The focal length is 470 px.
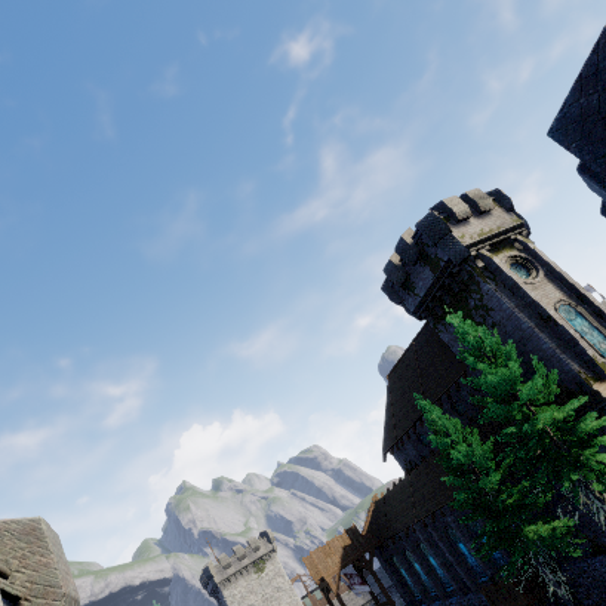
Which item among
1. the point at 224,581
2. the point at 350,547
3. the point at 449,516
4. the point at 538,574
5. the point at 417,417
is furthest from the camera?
the point at 224,581

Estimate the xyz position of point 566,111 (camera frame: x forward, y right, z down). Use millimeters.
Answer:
(6085, 3047, -2215)

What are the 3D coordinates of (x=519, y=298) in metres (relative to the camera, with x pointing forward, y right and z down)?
(29.65, 12.56, -0.11)

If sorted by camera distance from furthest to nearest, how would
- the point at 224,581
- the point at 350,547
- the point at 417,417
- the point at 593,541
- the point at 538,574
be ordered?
the point at 224,581, the point at 350,547, the point at 417,417, the point at 538,574, the point at 593,541

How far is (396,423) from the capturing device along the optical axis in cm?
4245

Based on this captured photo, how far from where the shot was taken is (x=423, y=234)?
31909mm

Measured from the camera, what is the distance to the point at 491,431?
30.2m

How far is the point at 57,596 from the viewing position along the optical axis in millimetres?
6278

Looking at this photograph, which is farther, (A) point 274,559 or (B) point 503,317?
(A) point 274,559

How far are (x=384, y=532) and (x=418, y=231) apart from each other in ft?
91.7

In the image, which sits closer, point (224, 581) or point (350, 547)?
point (350, 547)

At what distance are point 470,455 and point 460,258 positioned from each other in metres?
11.7

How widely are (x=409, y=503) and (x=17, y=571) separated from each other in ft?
123

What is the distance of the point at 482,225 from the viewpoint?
32.2 metres

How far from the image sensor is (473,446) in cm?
2603

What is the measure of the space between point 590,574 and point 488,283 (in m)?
16.3

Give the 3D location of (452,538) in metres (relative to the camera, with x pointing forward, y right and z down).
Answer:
(35.52, 10.84, 17.55)

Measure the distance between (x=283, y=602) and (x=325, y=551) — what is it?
31000 mm

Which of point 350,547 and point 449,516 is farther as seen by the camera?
point 350,547

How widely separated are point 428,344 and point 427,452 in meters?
9.10

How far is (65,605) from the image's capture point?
6.36 meters

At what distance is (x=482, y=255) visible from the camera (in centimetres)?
3084

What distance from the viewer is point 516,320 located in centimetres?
2897
